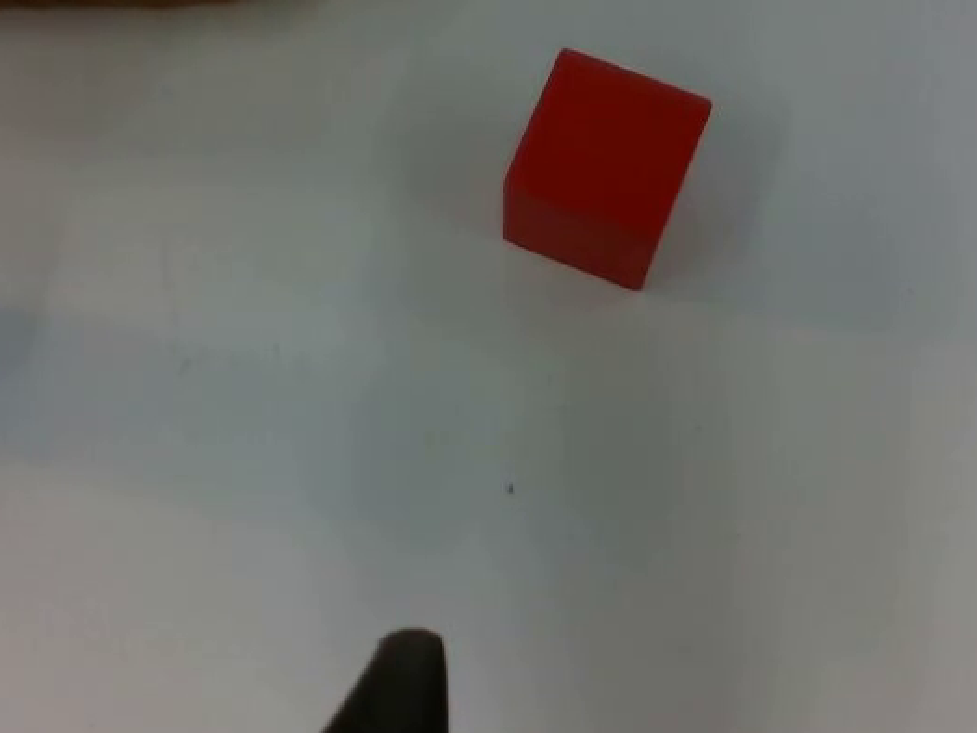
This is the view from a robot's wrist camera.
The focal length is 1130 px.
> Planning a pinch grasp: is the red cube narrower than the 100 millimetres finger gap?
Yep
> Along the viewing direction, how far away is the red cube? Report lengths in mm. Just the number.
331
